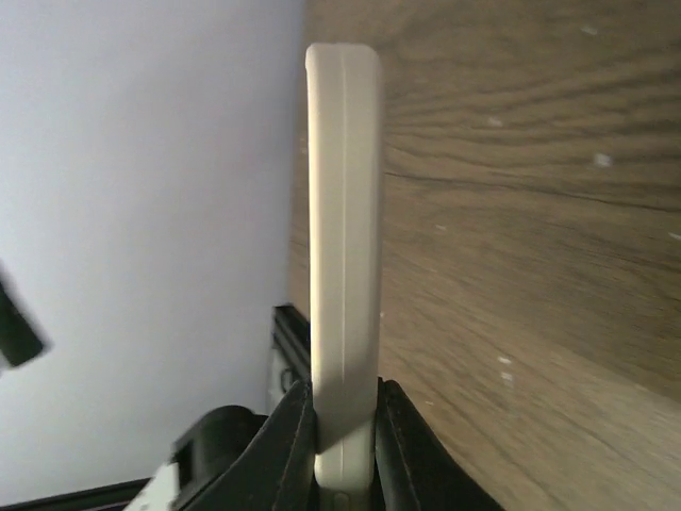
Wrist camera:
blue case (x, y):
blue case not visible
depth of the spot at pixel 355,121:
6.2 cm
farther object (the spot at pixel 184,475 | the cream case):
the spot at pixel 184,475
